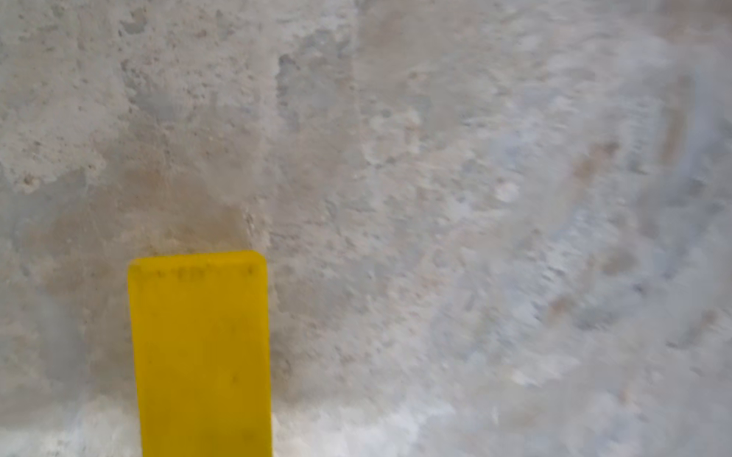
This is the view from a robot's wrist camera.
Q: Quick check: how far is point 199,210 from point 521,344?
1. 8.4 centimetres
2. 4.6 centimetres
A: 1. 8.4 centimetres
Q: Check: point 31,282 nearer than 20 centimetres to camera?
1. No
2. Yes
A: 2. Yes
Q: What depth does the camera see point 516,17 at?
1. 12.8 centimetres
2. 5.9 centimetres
A: 1. 12.8 centimetres
